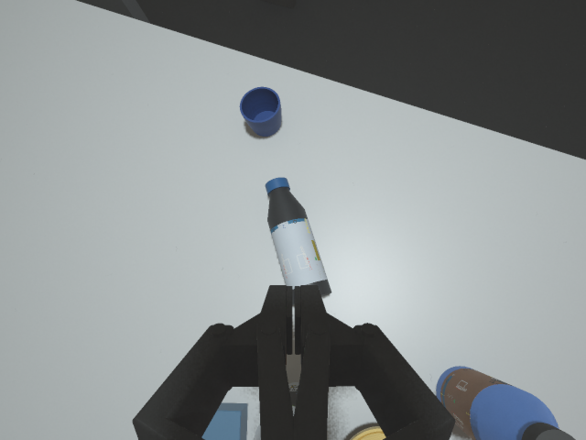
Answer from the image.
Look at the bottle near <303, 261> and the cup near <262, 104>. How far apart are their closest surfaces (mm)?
79

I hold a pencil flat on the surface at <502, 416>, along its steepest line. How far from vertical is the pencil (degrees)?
28

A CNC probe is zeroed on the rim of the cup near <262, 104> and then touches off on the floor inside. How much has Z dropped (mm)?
42

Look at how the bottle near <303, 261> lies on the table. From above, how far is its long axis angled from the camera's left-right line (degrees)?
73

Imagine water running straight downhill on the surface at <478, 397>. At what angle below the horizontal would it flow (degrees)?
90

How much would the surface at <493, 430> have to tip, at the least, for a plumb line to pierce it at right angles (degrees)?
62

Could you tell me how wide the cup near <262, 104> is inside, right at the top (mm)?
50

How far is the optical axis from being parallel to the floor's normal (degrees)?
17

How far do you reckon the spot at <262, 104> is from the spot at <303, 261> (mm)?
242

